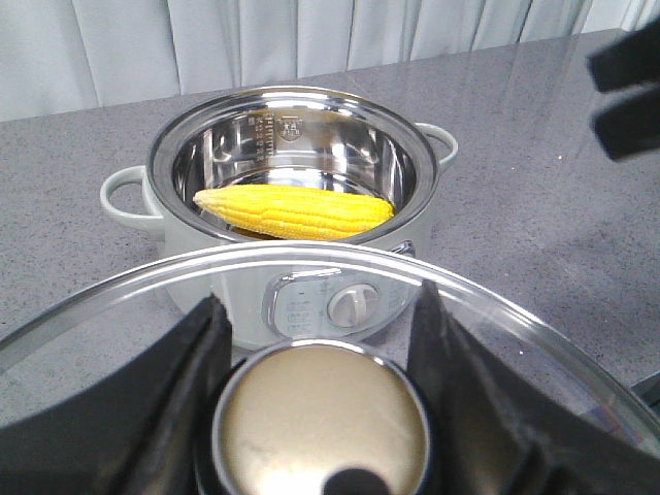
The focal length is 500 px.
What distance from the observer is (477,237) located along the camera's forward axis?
550 millimetres

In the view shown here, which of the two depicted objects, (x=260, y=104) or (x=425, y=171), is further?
(x=260, y=104)

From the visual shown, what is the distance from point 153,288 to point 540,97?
78.8 cm

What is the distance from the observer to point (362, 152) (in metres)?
0.495

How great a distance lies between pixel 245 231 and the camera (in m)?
0.460

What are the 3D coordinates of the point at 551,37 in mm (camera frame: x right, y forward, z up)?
(444, 1029, 377)

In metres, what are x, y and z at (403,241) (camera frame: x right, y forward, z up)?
(0.053, 0.365, -0.012)

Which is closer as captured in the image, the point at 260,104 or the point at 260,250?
the point at 260,250

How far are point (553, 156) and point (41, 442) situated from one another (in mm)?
719

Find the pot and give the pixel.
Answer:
(308, 145)

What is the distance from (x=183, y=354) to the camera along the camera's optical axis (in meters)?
0.091

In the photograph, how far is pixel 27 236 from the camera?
0.518 meters

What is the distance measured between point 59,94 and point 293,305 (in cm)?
57.4

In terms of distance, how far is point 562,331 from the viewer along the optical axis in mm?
460

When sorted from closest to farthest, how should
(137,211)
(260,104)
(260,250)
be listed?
(260,250) → (260,104) → (137,211)

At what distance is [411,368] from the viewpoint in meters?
0.125

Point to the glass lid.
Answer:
(103, 330)

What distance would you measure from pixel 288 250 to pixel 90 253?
1.227 ft

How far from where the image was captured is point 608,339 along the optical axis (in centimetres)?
45.5
